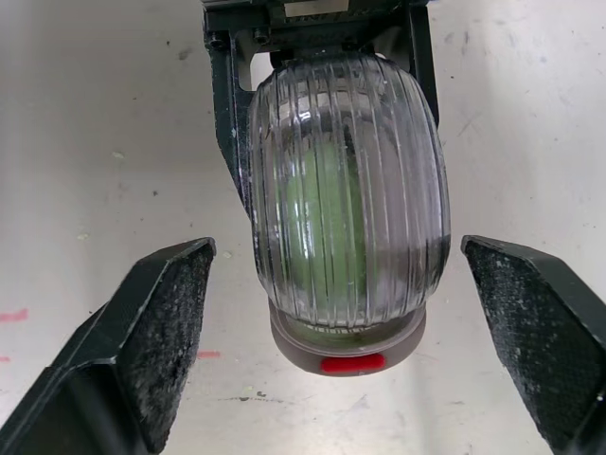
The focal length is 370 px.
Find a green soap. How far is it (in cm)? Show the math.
Pixel: (325, 264)
Edges: (287, 234), (363, 229)
Size in pixels = √((363 − 287)² + (234 − 229)²) = 76 px
True size ≈ 1.7 cm
Depth = focal length × true size ÷ size in pixels = 370 × 1.7 ÷ 76 = 8.3 cm
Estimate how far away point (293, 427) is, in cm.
17.4
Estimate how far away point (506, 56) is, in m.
0.19
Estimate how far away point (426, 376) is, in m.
0.18
